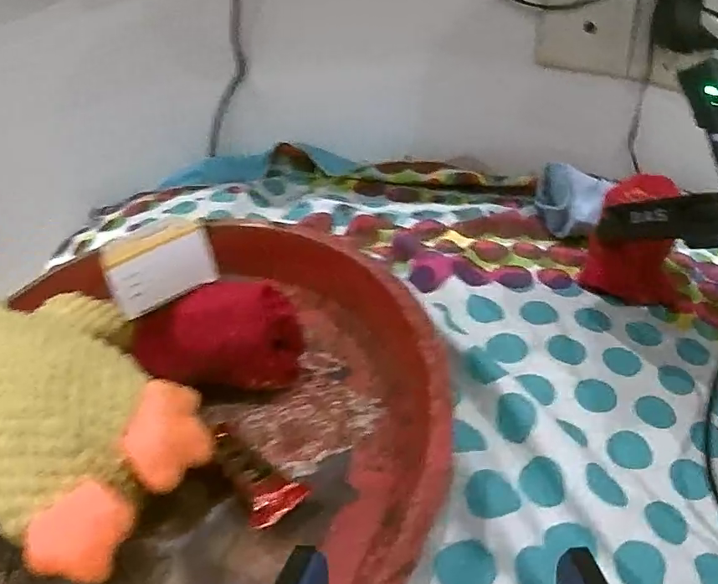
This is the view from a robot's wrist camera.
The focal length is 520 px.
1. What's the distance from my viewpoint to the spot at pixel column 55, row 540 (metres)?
~0.146 m
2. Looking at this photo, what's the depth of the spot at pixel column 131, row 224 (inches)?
~15.5 in
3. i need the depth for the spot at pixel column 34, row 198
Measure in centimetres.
~51.0 cm
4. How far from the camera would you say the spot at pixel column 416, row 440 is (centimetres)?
~22.1 cm
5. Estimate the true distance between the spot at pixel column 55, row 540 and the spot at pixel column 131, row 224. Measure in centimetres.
~29.6 cm
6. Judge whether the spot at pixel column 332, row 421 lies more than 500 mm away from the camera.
No
